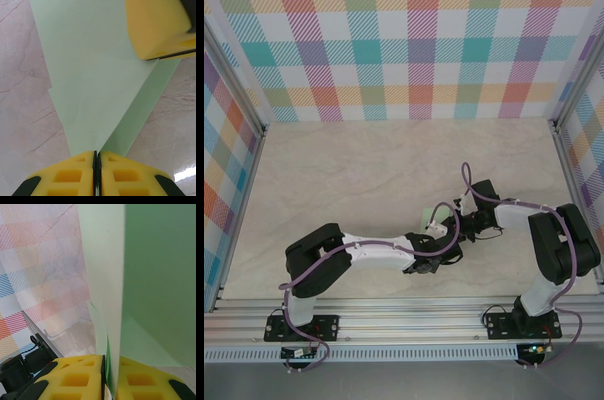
What's the distance from my viewpoint to pixel (29,322) in centimeters?
Answer: I'd say 63.6 centimeters.
Distance of pixel (29,322) relative to the paper at (164,277) in centimeters?
Answer: Around 64.3 centimeters.
Camera distance of the paper at (164,277) in centimeters?
Answer: The depth is 7.5 centimeters.
Can you estimate how far pixel (137,334) is from pixel (156,383) in centimeters?
Answer: I'd say 4.3 centimeters.
